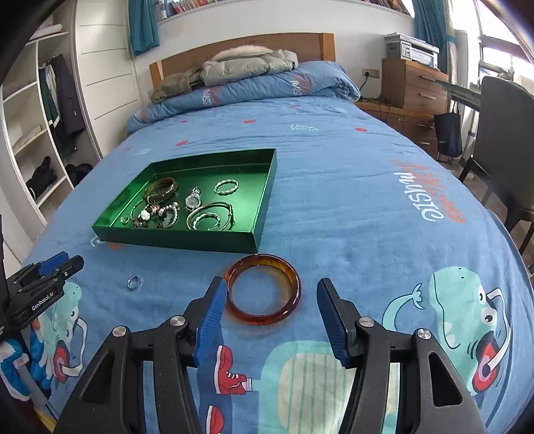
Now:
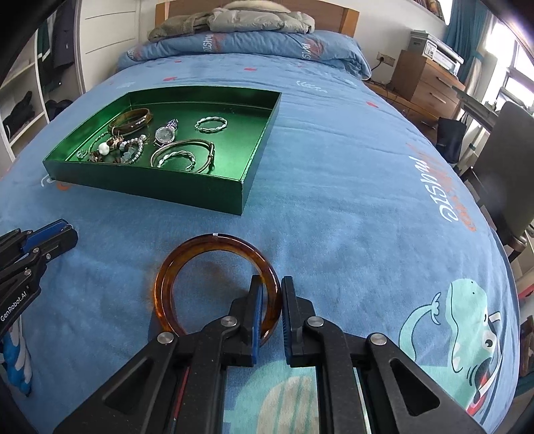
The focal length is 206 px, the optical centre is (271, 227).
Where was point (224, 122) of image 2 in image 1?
[236, 183]
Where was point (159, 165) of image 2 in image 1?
[194, 226]
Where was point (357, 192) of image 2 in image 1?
[342, 219]
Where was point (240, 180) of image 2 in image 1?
[251, 231]
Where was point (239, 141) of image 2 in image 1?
[249, 198]
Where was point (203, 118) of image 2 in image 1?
[219, 181]
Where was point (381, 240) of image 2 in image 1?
[362, 252]
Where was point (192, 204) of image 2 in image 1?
[222, 250]
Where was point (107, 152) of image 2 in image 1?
[148, 217]
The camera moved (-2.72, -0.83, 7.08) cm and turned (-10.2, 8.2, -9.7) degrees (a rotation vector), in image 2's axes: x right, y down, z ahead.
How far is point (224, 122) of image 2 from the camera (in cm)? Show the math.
Same point in image 1: (236, 183)
Lens distortion: too large to triangulate
Depth by eye ≈ 23.7 cm
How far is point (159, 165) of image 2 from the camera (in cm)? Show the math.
Same point in image 1: (194, 226)
Lens distortion: too large to triangulate
Depth by eye ≈ 17.3 cm
